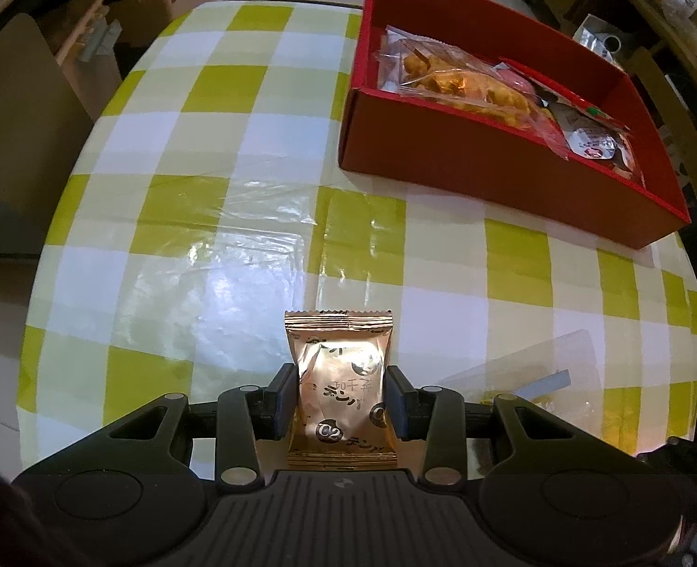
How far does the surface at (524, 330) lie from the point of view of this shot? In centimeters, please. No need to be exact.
Approx. 20 centimeters
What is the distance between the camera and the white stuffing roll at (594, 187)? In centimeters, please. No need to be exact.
I can't find the white stuffing roll in this picture.
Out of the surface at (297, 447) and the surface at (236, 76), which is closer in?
The surface at (297, 447)
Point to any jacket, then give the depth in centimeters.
This photo doesn't show any jacket.
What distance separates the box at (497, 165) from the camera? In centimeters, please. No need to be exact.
Approx. 19 centimeters
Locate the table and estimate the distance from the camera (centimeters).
(204, 176), 20 centimeters
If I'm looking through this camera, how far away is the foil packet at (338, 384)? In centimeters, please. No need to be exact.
Approx. 15 centimeters
